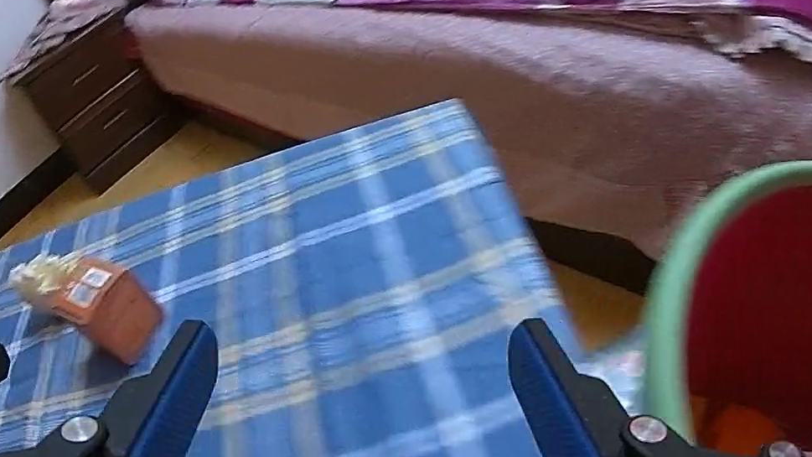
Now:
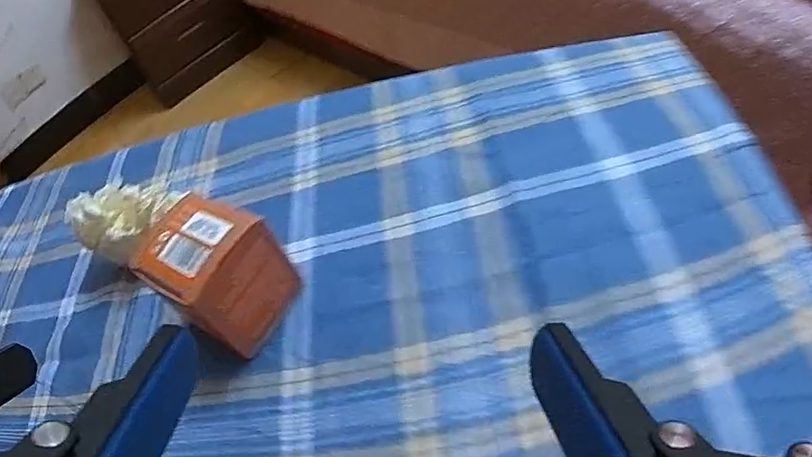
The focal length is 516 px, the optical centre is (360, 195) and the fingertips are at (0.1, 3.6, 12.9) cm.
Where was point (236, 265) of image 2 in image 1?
[113, 300]
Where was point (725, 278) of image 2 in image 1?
[448, 284]
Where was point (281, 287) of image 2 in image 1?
[148, 317]
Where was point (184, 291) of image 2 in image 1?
[82, 316]
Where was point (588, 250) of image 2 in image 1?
[348, 274]
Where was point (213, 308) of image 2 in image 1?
[101, 328]
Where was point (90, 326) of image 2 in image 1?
[30, 360]
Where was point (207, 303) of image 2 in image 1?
[97, 324]
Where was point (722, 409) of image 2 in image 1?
[436, 377]
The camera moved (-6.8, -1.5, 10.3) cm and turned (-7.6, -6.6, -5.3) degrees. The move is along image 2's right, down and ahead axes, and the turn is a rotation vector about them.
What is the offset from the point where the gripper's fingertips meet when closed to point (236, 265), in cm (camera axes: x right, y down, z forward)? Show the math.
In image 1: (113, 300)
Lens distortion: too large to triangulate
Depth: about 18.7 cm
Right of the camera = (x - centre x) * depth / focal length = (236 - 360) * 18.7 / 516 = -4.5 cm
Down from the camera = (y - centre y) * depth / focal length = (265 - 195) * 18.7 / 516 = 2.5 cm
From the fingertips = (right, down, depth) - fingertips = (-4.5, 2.5, 18.7) - (0.1, 3.6, 12.9) = (-4.6, -1.1, 5.8) cm
Between the fingers? no
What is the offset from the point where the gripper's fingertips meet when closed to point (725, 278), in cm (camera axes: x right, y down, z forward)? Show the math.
In image 1: (448, 284)
Lens distortion: too large to triangulate
Depth: about 16.2 cm
Right of the camera: about 14.2 cm
Down from the camera: about 3.3 cm
From the fingertips = (right, down, depth) - fingertips = (14.2, 3.3, 16.2) - (0.1, 3.6, 12.9) = (14.1, -0.3, 3.3) cm
Between the fingers? no
